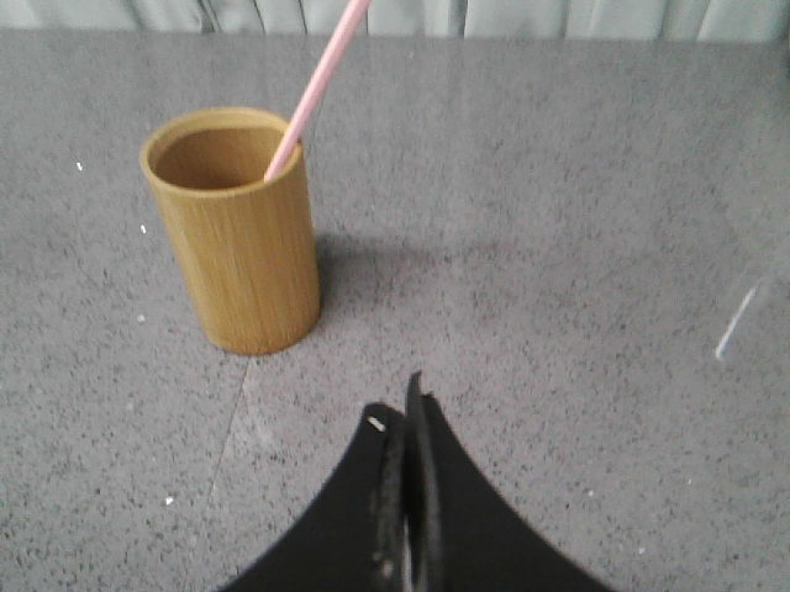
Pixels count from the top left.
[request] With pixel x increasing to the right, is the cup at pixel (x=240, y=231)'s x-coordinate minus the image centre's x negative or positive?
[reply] negative
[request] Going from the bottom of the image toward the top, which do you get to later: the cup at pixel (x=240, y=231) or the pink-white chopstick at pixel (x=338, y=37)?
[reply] the pink-white chopstick
